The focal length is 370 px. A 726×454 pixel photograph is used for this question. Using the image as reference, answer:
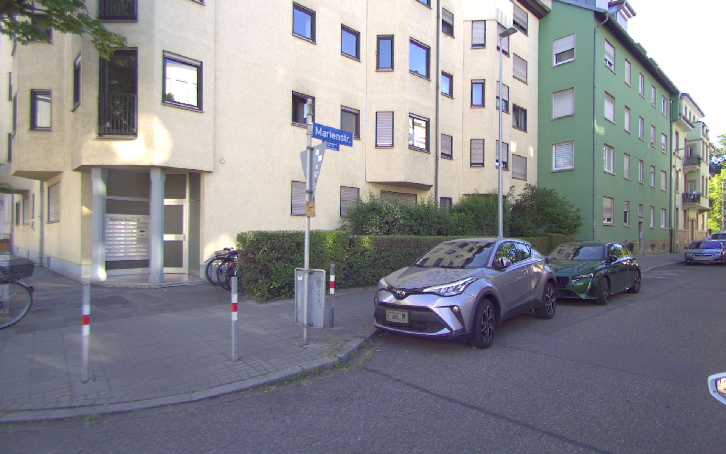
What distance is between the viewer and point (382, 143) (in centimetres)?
1357

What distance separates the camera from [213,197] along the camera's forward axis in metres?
10.1

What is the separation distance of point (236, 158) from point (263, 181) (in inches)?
39.4

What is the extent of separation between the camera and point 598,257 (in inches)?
355

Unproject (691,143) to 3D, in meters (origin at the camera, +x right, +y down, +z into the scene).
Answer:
(31.77, -8.11, 36.34)

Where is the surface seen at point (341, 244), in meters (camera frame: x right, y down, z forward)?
(-0.59, 0.34, 8.96)

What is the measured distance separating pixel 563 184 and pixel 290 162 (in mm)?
16762

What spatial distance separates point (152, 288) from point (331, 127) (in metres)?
5.81

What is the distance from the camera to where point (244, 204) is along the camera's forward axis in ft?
35.2

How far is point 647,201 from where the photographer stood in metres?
28.8

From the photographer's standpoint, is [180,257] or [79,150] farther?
[180,257]

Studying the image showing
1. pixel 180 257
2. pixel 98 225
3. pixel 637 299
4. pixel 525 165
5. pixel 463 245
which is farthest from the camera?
pixel 525 165

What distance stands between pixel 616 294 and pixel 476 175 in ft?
29.6

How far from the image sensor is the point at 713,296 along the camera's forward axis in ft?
29.5

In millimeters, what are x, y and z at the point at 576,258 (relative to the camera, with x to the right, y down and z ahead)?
(5097, 671, 8984)

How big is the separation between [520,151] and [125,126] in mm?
19227

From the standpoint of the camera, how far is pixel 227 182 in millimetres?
10383

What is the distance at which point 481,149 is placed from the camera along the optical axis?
17.4m

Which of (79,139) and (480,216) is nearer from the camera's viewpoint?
(79,139)

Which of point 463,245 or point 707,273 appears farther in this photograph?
point 707,273

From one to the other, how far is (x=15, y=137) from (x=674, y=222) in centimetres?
4607

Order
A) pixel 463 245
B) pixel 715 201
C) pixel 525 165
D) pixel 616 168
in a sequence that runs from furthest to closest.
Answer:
pixel 715 201 > pixel 616 168 > pixel 525 165 > pixel 463 245

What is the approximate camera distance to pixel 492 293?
554 centimetres
